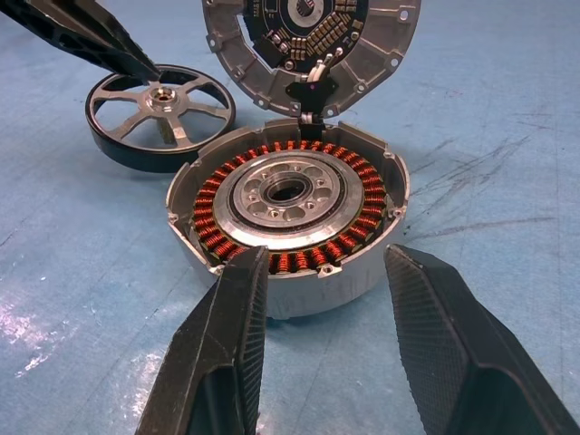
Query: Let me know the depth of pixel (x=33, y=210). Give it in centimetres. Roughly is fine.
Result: ~20cm
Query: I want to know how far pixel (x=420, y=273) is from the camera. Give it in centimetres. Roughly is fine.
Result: ~8cm
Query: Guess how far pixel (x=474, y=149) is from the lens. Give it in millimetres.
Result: ~190mm
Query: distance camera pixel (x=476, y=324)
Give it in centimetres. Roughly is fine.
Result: ~6cm
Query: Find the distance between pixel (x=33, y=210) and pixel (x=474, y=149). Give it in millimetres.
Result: ~243mm
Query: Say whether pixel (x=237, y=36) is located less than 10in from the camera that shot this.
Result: yes
